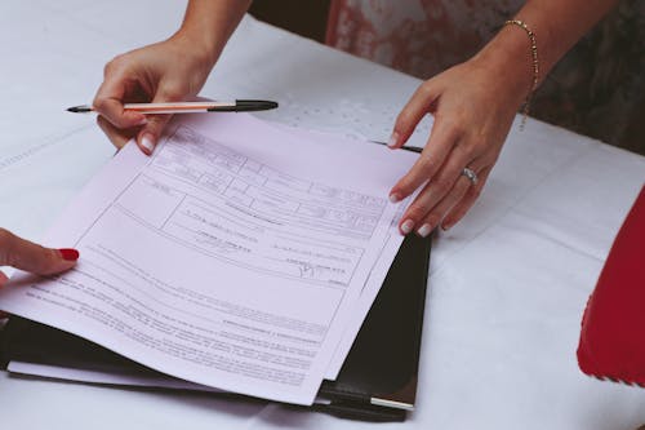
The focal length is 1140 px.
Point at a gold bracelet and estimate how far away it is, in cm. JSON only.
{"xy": [534, 66], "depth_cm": 83.2}
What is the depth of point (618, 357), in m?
0.589
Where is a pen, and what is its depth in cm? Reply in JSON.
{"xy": [191, 107], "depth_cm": 76.2}
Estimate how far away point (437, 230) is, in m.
0.781
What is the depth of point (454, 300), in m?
0.729
